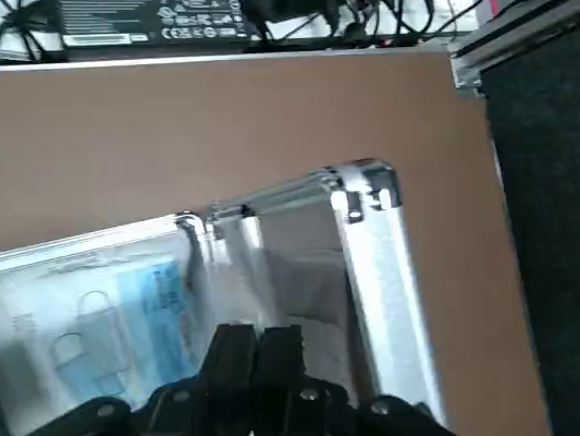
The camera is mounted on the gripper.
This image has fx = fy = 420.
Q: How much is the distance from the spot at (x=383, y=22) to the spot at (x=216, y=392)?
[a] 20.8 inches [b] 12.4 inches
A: [a]
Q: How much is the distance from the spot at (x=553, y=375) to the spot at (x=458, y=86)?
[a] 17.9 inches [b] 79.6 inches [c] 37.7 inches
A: [a]
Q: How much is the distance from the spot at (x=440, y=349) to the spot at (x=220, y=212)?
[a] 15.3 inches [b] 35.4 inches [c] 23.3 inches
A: [a]
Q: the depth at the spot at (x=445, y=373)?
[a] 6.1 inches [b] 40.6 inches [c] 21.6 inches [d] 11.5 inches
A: [c]
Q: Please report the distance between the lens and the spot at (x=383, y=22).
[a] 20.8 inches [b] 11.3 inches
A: [a]
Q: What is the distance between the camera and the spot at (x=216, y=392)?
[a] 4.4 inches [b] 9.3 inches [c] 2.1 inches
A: [a]
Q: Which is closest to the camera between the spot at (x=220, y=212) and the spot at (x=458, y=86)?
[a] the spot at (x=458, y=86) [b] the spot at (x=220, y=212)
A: [b]
